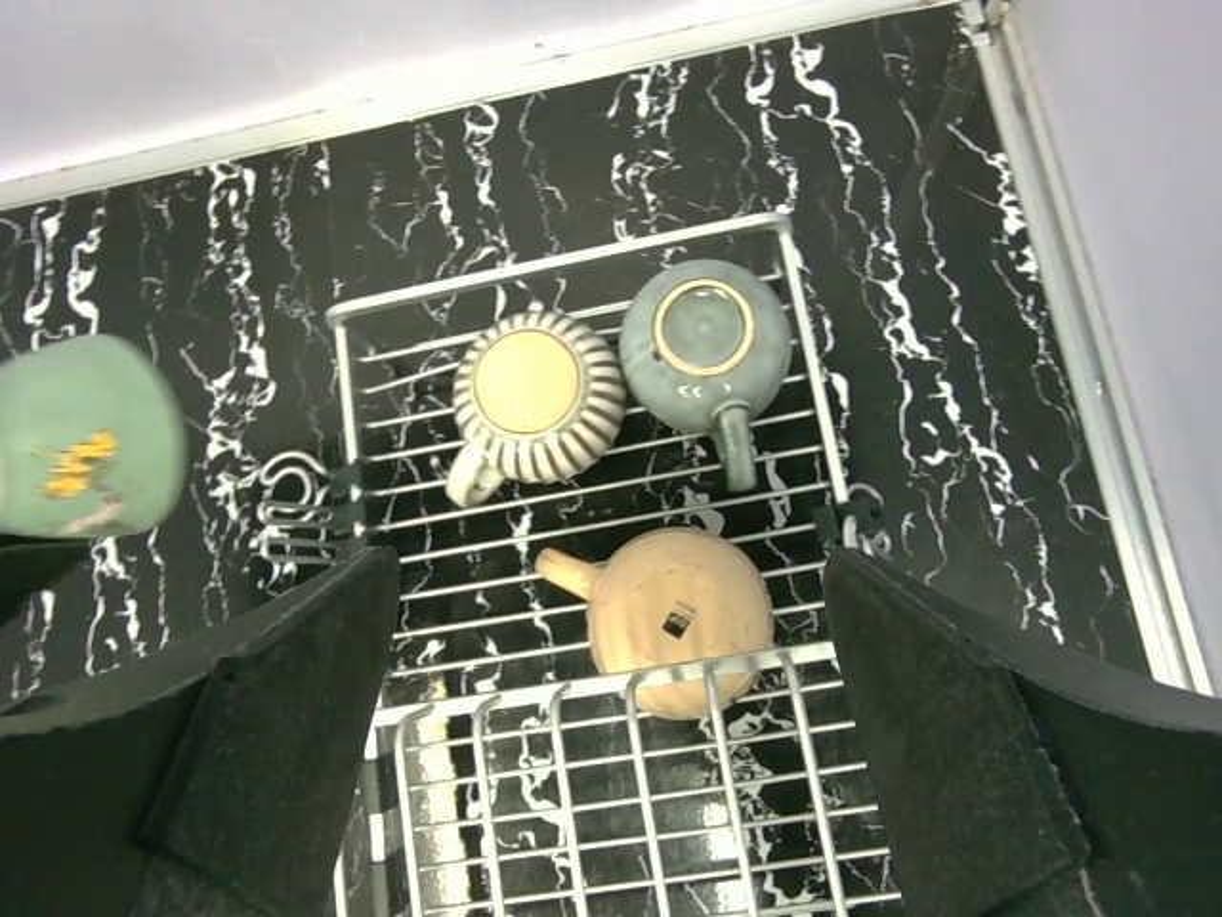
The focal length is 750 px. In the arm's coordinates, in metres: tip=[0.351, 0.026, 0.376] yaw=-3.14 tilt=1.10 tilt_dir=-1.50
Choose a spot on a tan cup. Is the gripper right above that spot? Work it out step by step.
Tan cup: pixel (676, 597)
Spot straight below the gripper: (676, 606)
Gap right in the picture ~ 0.000 m
Gap up in the picture ~ 0.005 m
Picture right, in the arm's axes = (cos(yaw), sin(yaw)) = (cos(-3.14), sin(-3.14)) = (-1.000, -0.002)
Picture up, in the arm's axes = (-sin(yaw), cos(yaw)) = (0.002, -1.000)
Move = gap right * picture right + gap up * picture up = 0.000 * (-1.000, -0.002) + 0.005 * (0.002, -1.000) = (0.000, -0.005) m
Target = tip + move = (0.351, 0.026) + (0.000, -0.005) = (0.351, 0.021) m
Distance to move = sqrt(0.000**2 + (-0.005)**2) = 0.005 m
Lined up (within 0.02 m)? 0.005 < 0.02, so yes
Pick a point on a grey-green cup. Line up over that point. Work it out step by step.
Grey-green cup: pixel (707, 329)
Spot straight below the gripper: (676, 606)
Gap right in the picture ~ 0.019 m
Gap up in the picture ~ 0.144 m
Picture right, in the arm's axes = (cos(yaw), sin(yaw)) = (cos(-3.14), sin(-3.14)) = (-1.000, -0.002)
Picture up, in the arm's axes = (-sin(yaw), cos(yaw)) = (0.002, -1.000)
Move = gap right * picture right + gap up * picture up = 0.019 * (-1.000, -0.002) + 0.144 * (0.002, -1.000) = (-0.019, -0.144) m
Target = tip + move = (0.351, 0.026) + (-0.019, -0.144) = (0.332, -0.118) m
Distance to move = sqrt((-0.019)**2 + (-0.144)**2) = 0.145 m
Already lined up (within 0.02 m)? 0.145 >= 0.02, so no
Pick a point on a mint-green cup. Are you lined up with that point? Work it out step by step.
Mint-green cup: pixel (90, 419)
Spot straight below the gripper: (676, 606)
Gap right in the picture ~ -0.229 m
Gap up in the picture ~ 0.072 m
Picture right, in the arm's axes = (cos(yaw), sin(yaw)) = (cos(-3.14), sin(-3.14)) = (-1.000, -0.002)
Picture up, in the arm's axes = (-sin(yaw), cos(yaw)) = (0.002, -1.000)
Move = gap right * picture right + gap up * picture up = -0.229 * (-1.000, -0.002) + 0.072 * (0.002, -1.000) = (0.229, -0.072) m
Target = tip + move = (0.351, 0.026) + (0.229, -0.072) = (0.580, -0.046) m
Distance to move = sqrt(0.229**2 + (-0.072)**2) = 0.240 m
Lined up (within 0.02 m)? 0.240 >= 0.02, so no
